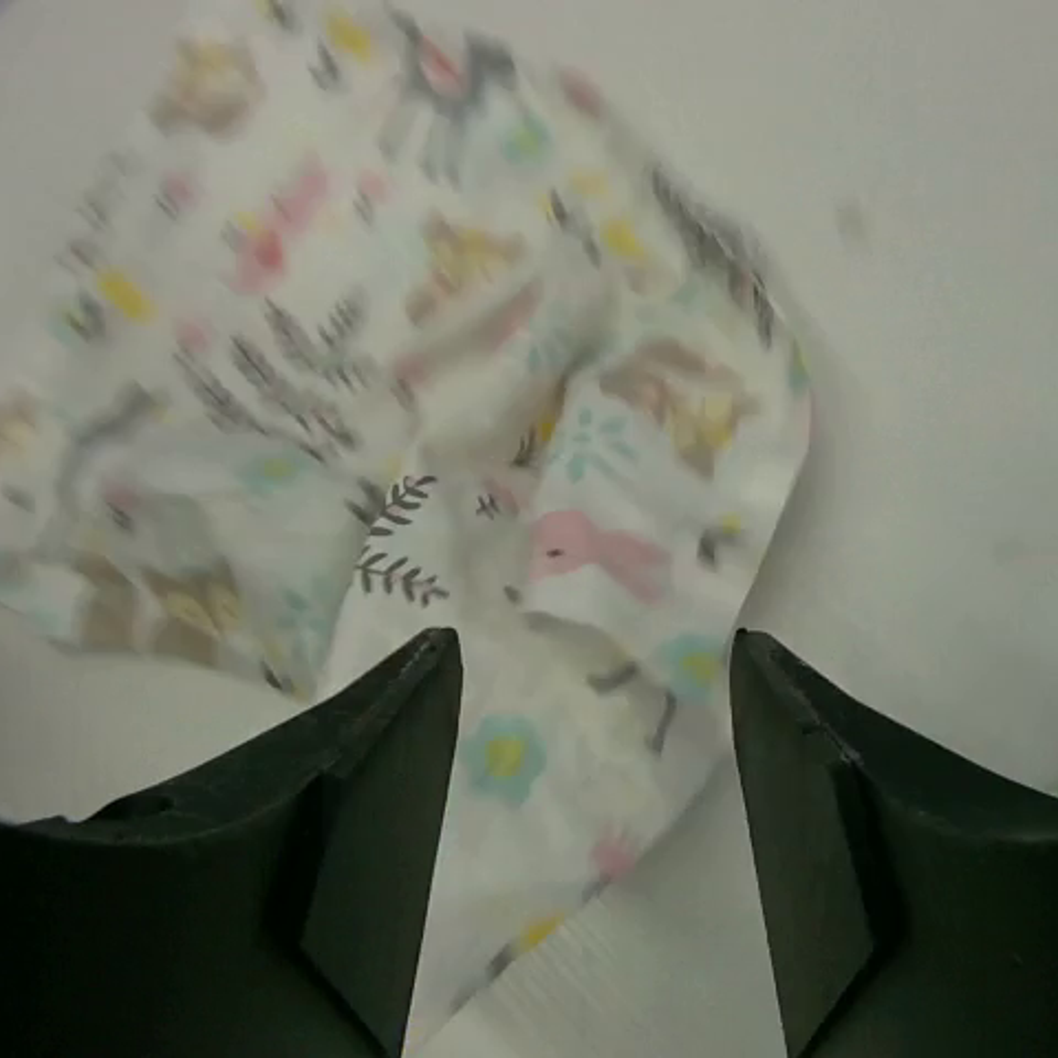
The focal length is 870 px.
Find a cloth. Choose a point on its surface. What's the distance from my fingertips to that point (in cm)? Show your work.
Where the fingertips would meet: at (592, 647), depth ~ 14.9 cm
Cloth: at (391, 353), depth ~ 35.7 cm
Forward = object depth - fingertip depth = 35.7 - 14.9 = 20.8 cm
Right of the fingertips ~ -8.3 cm
Down from the fingertips ~ -9.2 cm
Total distance = sqrt(forward**2 + right**2 + down**2) = sqrt(20.8**2 + (-8.3)**2 + (-9.2)**2) = 24.2 cm
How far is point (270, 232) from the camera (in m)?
0.38
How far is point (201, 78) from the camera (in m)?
0.40
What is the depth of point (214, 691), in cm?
34.2
